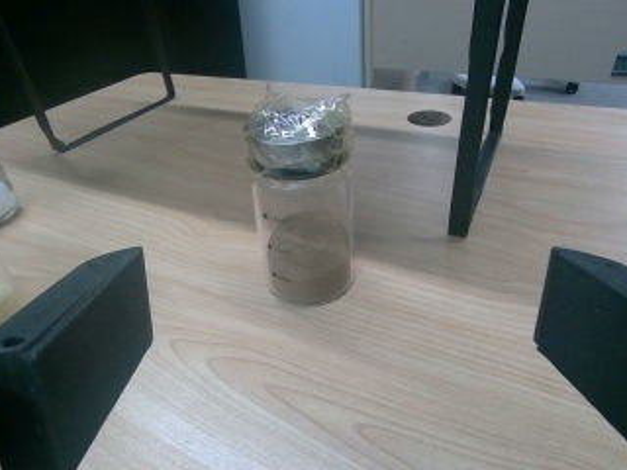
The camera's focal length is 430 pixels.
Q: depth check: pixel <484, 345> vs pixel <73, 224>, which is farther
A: Pixel <73, 224>.
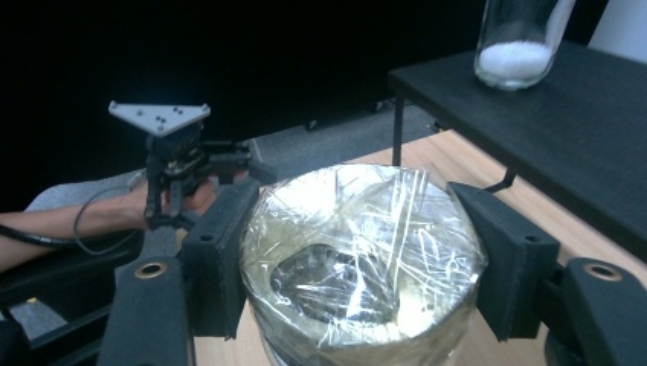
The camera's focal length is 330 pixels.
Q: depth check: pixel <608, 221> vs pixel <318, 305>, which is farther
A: Pixel <608, 221>.
